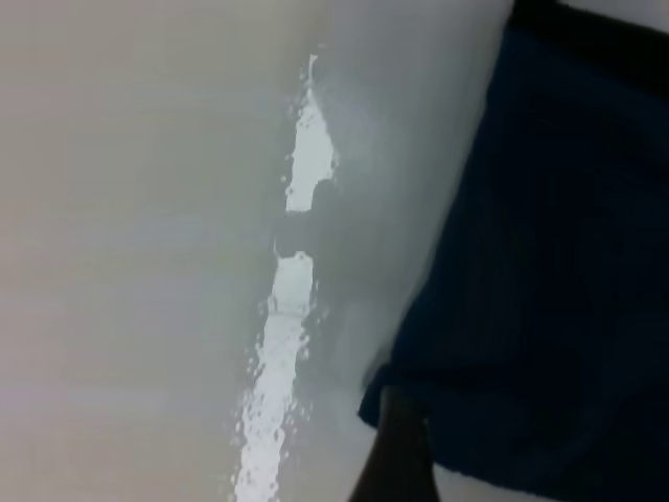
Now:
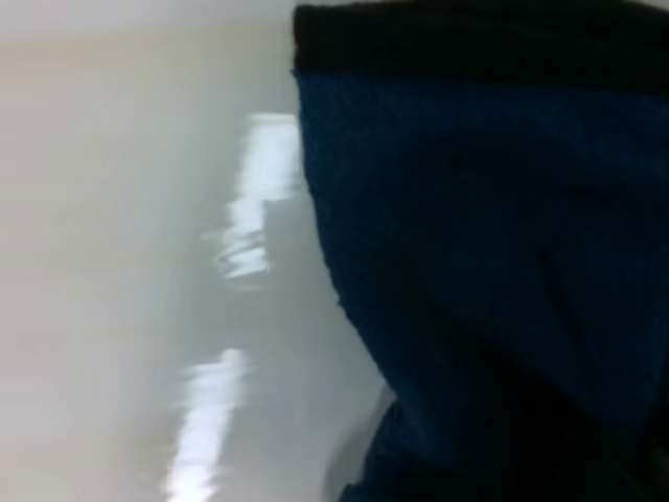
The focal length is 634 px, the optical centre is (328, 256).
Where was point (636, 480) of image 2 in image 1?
on the gripper
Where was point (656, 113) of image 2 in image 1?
out of view
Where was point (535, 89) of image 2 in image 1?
out of view
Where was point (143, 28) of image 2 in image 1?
out of view
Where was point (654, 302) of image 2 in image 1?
out of view
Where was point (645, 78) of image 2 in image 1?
out of view
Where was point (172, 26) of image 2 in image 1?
out of view
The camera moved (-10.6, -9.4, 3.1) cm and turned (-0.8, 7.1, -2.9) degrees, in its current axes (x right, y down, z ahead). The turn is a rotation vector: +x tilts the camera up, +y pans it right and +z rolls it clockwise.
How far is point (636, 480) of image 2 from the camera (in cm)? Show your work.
In image 1: it moves with the camera, so can't triangulate
Depth by eye ≈ 11.8 cm
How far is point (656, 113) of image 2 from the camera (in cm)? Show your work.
In image 1: out of view, so can't triangulate
Depth by eye ≈ 11.6 cm
